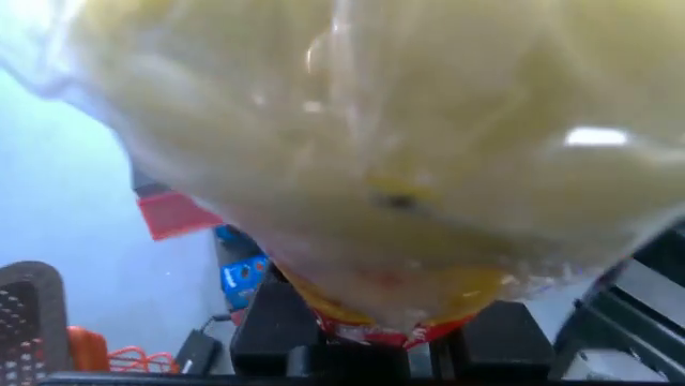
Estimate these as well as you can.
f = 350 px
Could you estimate how far the spot at pixel (57, 328) is from the camera? Report lengths in metres.
0.271

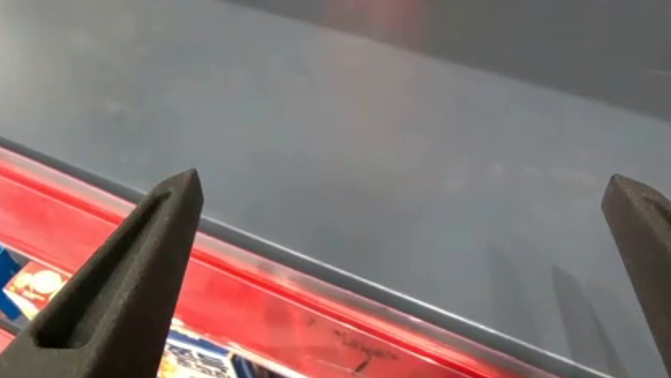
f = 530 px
Could you estimate how far the grey shelf board at (388, 141) is from the camera? Report lengths in metres.
0.215

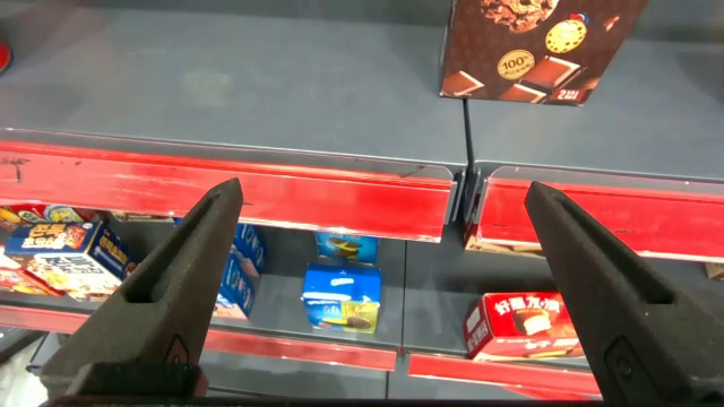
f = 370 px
Could you estimate how far the spot at pixel (232, 167) is from the camera? Report lengths in metres.
0.205

